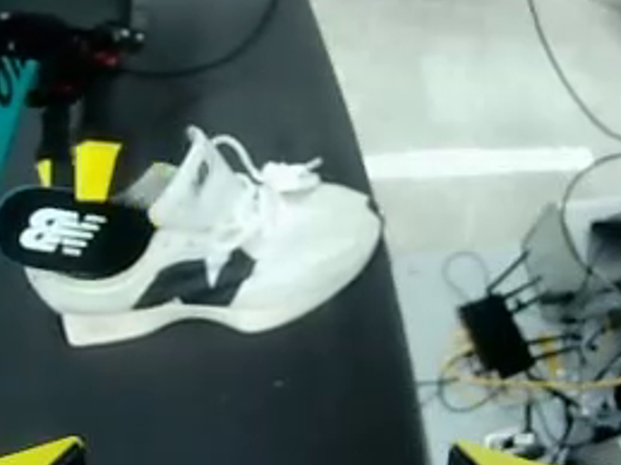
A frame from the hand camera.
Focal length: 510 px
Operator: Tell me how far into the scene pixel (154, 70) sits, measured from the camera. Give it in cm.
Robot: 59.4 cm
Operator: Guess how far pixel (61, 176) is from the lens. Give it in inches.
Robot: 13.3 in
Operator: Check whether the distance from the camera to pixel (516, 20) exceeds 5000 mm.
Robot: nope
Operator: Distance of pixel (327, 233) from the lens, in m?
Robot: 0.402 m
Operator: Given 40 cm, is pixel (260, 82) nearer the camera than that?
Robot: nope
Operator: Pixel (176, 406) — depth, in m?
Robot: 0.375 m
